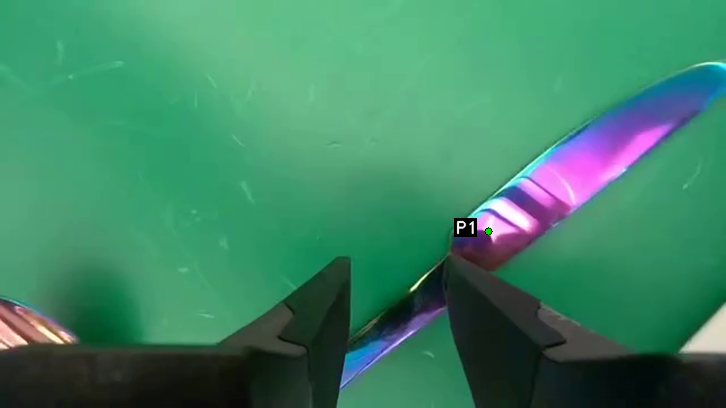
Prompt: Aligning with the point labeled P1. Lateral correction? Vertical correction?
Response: 2.9cm right; 0.6cm up.

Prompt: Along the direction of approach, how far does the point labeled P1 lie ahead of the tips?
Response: 1.3cm.

